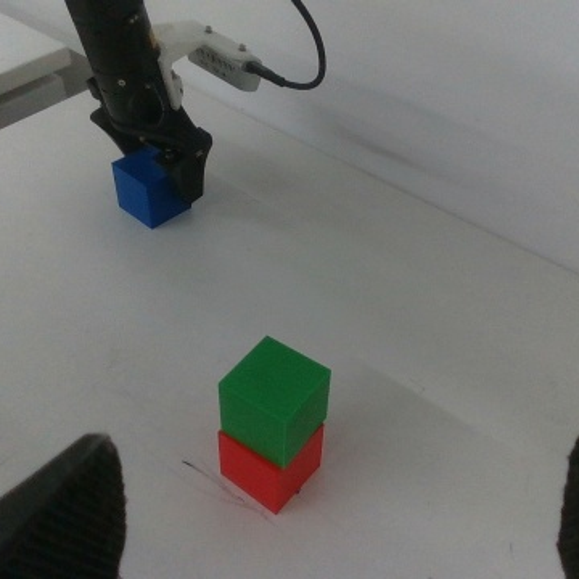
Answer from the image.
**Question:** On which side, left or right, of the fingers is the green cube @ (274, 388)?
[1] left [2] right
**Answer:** [1]

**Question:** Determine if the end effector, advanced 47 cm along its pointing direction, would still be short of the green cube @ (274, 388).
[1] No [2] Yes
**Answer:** [1]

